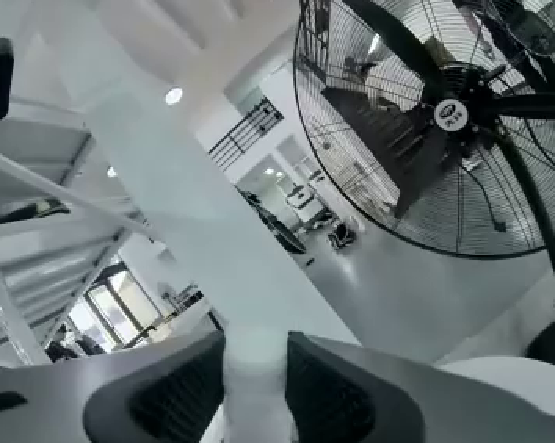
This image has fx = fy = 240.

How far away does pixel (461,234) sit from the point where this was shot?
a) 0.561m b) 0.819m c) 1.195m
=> a
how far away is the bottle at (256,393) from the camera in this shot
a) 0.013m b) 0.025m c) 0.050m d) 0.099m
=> d
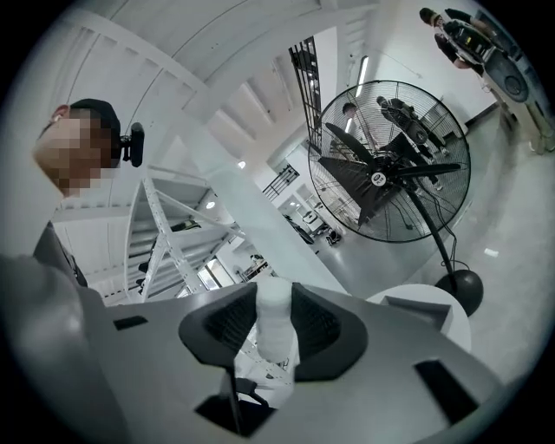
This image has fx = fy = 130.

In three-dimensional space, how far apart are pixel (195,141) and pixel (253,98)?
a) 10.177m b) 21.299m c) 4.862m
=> c
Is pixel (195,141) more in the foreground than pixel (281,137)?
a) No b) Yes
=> b
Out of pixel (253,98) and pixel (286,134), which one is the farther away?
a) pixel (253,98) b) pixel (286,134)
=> b
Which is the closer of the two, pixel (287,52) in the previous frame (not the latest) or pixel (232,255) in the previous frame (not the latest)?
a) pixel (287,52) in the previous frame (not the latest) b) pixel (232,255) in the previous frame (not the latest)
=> b
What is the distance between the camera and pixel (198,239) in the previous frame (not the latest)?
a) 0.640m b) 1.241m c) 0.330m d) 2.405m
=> a
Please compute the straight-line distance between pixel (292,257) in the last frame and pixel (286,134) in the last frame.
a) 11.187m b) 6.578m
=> b
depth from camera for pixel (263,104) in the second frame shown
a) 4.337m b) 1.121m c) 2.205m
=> a
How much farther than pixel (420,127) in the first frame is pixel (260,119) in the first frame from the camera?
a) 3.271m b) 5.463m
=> b
